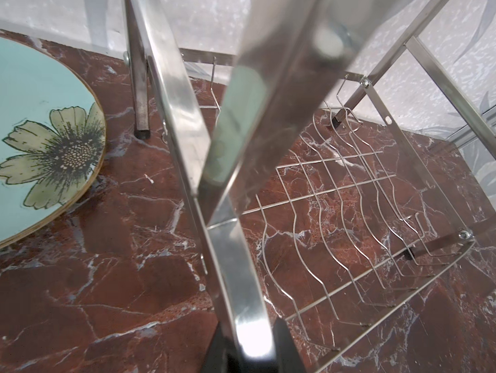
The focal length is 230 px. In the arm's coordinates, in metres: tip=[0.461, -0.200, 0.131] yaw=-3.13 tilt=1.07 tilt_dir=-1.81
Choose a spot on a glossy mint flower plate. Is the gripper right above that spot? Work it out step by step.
Glossy mint flower plate: pixel (19, 121)
Spot straight below the gripper: (198, 344)
Gap right in the picture: about -0.174 m
Gap up in the picture: about 0.155 m
Picture right, in the arm's axes = (cos(yaw), sin(yaw)) = (cos(-3.13), sin(-3.13)) = (-1.000, -0.012)
Picture up, in the arm's axes = (-sin(yaw), cos(yaw)) = (0.012, -1.000)
Move = gap right * picture right + gap up * picture up = -0.174 * (-1.000, -0.012) + 0.155 * (0.012, -1.000) = (0.176, -0.153) m
Goal = tip + move = (0.461, -0.200) + (0.176, -0.153) = (0.637, -0.353) m
Distance to move = sqrt(0.176^2 + (-0.153)^2) = 0.233 m
Lined up (within 0.02 m)? 0.233 >= 0.02, so no
